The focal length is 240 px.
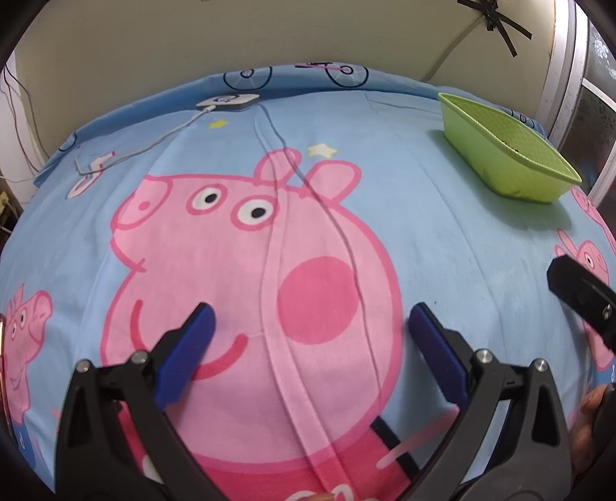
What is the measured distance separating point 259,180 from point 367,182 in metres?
0.083

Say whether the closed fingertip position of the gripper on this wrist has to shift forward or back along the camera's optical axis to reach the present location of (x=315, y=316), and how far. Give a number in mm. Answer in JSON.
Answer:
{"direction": "back", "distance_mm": 19}

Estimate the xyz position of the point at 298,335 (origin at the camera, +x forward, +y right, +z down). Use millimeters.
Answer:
(105, -6, 42)

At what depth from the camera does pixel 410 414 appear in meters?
0.079

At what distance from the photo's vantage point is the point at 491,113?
23.1 cm

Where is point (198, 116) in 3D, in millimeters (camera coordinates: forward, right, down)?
(271, -158, -179)

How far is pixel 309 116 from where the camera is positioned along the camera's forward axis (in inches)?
10.06

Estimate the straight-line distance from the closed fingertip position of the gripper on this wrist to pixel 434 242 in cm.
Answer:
8.8

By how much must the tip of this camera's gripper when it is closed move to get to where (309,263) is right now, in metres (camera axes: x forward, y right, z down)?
(0.000, -0.001, -0.025)

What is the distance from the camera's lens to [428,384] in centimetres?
8.7

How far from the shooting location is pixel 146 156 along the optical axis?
21.6 centimetres

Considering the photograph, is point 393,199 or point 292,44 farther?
point 292,44

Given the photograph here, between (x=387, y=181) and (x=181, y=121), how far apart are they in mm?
290

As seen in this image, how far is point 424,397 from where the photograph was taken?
0.083m

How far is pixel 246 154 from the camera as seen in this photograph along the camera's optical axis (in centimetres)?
20.3

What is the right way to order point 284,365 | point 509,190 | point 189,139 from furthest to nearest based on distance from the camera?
1. point 189,139
2. point 509,190
3. point 284,365

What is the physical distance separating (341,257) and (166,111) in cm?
38.8

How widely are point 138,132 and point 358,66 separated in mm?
365

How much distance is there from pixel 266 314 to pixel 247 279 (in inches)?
0.92

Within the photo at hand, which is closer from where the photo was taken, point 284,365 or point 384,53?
point 284,365

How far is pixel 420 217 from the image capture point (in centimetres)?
15.2

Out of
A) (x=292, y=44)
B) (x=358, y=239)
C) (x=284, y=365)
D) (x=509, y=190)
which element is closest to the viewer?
(x=284, y=365)

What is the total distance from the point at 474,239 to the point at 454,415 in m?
0.117

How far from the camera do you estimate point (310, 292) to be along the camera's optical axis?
0.120 m

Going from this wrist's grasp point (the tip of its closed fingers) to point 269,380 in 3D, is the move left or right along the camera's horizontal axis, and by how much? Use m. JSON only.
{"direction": "left", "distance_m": 0.018}

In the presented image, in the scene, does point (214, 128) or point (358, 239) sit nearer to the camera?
point (358, 239)

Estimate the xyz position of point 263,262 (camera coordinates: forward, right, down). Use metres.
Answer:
(0.131, -0.027, 0.010)
